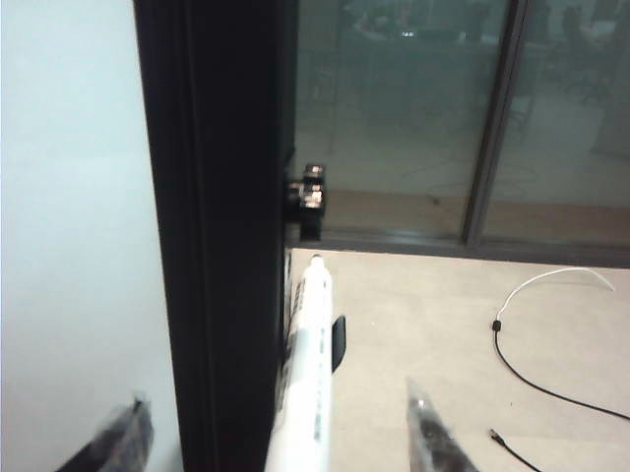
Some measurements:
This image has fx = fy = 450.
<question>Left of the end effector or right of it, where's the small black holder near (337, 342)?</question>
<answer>right</answer>
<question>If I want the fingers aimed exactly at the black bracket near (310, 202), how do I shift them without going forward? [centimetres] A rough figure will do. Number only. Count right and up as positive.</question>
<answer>1, 3</answer>
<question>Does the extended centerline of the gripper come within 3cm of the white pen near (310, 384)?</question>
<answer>yes</answer>
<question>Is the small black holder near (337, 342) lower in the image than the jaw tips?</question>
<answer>no</answer>
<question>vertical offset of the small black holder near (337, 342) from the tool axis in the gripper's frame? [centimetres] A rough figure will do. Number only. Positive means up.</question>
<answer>-3</answer>
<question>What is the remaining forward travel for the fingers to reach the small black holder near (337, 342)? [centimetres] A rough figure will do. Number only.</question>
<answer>5</answer>
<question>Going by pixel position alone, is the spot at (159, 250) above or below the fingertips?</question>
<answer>above</answer>
